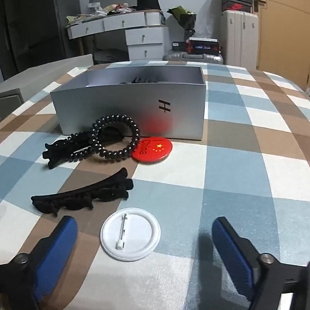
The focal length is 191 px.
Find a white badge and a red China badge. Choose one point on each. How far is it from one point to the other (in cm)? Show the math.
White badge: at (130, 235), depth ≈ 12.6 cm
Red China badge: at (153, 149), depth ≈ 18.9 cm
Offset in the image plane ≈ 6.7 cm
Depth offset = 18.9 − 12.6 = 6.3 cm
Distance = √(offset in the image plane² + depth offset²) = √(6.7² + 6.3²) = 9.2 cm
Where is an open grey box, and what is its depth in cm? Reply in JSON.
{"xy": [131, 106], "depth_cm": 19.7}
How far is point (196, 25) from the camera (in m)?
1.57
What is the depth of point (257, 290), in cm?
5.2
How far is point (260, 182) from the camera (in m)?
0.15
